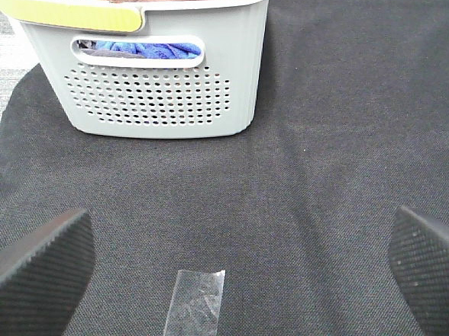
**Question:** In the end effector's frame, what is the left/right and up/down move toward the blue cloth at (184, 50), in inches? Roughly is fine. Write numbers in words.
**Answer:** Two inches to the left, one inch up

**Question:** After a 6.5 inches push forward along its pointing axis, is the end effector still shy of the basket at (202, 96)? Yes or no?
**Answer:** Yes

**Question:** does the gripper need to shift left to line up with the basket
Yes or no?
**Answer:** Yes

